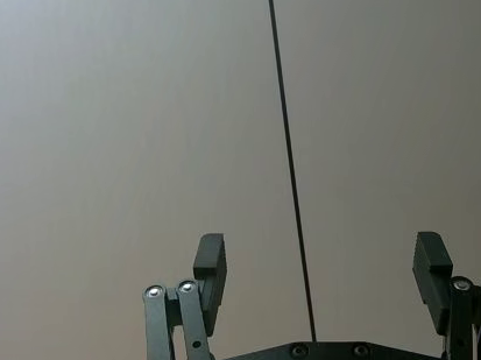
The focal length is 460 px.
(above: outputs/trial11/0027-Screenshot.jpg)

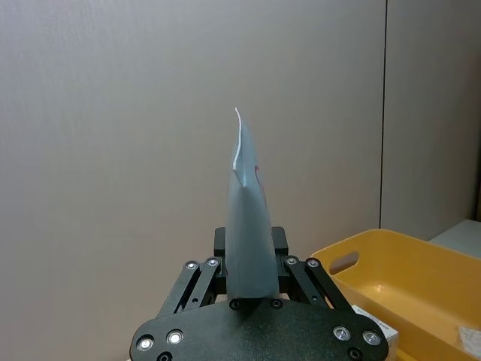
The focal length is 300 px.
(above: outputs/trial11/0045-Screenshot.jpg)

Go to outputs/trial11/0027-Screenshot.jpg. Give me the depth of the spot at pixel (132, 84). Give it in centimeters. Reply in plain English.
It's about 40.8 centimeters away.
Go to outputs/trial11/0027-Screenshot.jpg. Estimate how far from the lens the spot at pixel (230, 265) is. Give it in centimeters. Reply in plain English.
The depth is 42.1 centimeters.
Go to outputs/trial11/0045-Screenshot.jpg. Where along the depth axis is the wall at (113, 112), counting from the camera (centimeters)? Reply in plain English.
Its depth is about 31.2 centimeters.
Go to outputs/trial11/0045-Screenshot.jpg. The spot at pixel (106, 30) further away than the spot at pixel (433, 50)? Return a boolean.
False
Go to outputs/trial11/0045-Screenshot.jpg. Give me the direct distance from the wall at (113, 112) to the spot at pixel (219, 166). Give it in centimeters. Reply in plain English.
Somewhere around 14.2 centimeters.
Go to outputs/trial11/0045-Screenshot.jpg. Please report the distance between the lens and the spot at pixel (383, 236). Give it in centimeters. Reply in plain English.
56.7 centimeters.
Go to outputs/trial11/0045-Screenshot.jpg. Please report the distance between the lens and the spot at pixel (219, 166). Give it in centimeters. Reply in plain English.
39.0 centimeters or so.
